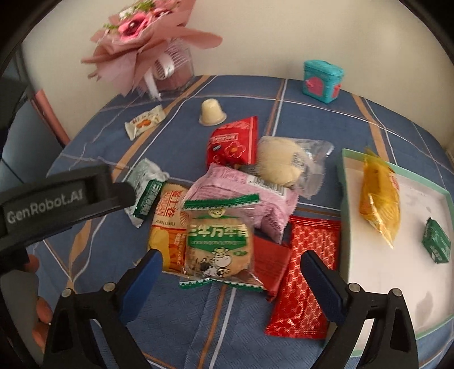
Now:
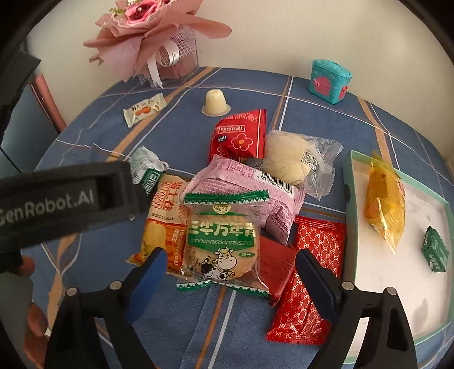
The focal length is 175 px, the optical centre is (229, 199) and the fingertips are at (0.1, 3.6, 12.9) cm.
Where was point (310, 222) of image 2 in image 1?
[304, 221]
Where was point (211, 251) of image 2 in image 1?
[208, 251]
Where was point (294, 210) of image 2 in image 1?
[288, 210]
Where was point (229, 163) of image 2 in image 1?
[223, 171]
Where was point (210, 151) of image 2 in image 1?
[207, 160]
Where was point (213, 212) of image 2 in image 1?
[209, 216]
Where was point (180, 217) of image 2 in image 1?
[181, 222]
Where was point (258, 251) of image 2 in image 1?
[252, 250]
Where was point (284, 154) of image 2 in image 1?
[274, 159]
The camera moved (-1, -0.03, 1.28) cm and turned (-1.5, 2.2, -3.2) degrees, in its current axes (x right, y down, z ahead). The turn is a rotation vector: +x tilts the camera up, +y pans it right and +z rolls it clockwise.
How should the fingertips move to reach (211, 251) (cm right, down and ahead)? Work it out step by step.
In image 1: (208, 251)
Lens distortion: small
Without the rotation = (208, 251) rotated by (1.5, -2.2, 3.2) degrees = (199, 245)
Shift in x = 199 - 211 = -12 px
Pixels from centre = 199 - 229 = -30 px
Depth = (focal length × move right - pixels from centre × move ahead) / shift = (175 × (-1) - (-30) × 1.28) / (-12) = (-175 - (-38.4)) / (-12) = -136.6 / (-12) = 11.4 cm
Right of the camera = (x - centre x) × depth / focal length = (211 - 229) × 11.4 / 175 = -1.2 cm
Down from the camera = (y - centre y) × depth / focal length = (251 - 199) × 11.4 / 175 = 3.4 cm
From the fingertips = (right, down, depth) - fingertips = (-1.2, 3.4, 11.4) - (0.1, 3.6, 12.9) = (-1.3, -0.2, -1.5) cm
Between the fingers? yes
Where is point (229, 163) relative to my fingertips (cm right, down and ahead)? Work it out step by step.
In image 1: (223, 171)
Lens distortion: small
Without the rotation = (223, 171) rotated by (1.5, -2.2, 3.2) degrees = (218, 166)
Shift in x = 218 - 229 = -11 px
Pixels from centre = 218 - 229 = -11 px
Depth = (focal length × move right - pixels from centre × move ahead) / shift = (175 × (-1) - (-11) × 1.28) / (-11) = (-175 - (-14.08)) / (-11) = -160.92 / (-11) = 14.6 cm
Right of the camera = (x - centre x) × depth / focal length = (229 - 229) × 14.6 / 175 = 0.0 cm
Down from the camera = (y - centre y) × depth / focal length = (163 - 199) × 14.6 / 175 = -3.0 cm
From the fingertips = (right, down, depth) - fingertips = (0.0, -3.0, 14.6) - (0.1, 3.6, 12.9) = (-0.1, -6.6, 1.7) cm
Between the fingers? no
